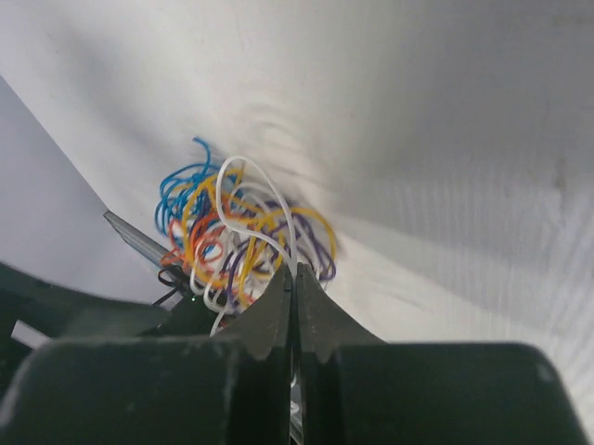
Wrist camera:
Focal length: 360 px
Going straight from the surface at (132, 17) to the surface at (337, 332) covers 0.179 m.
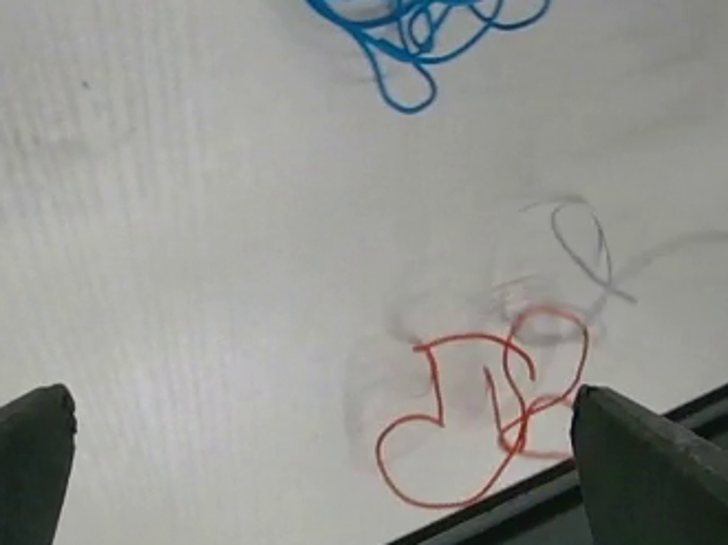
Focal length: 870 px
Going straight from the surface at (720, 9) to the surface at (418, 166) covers 0.141 m.
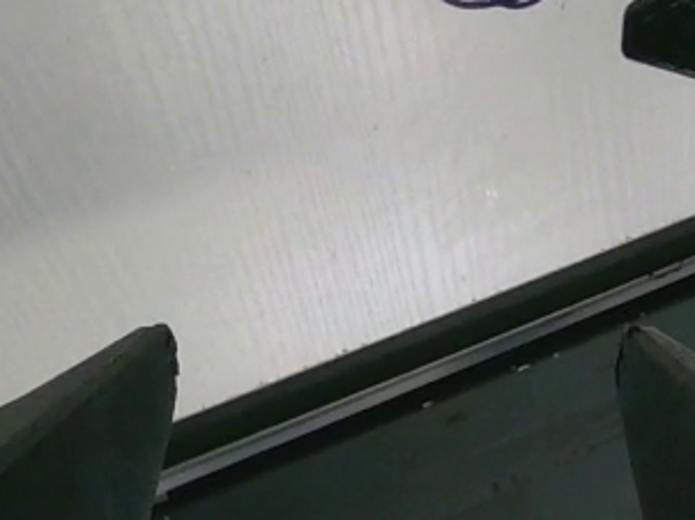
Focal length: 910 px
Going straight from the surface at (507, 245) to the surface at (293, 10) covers 0.117 m.
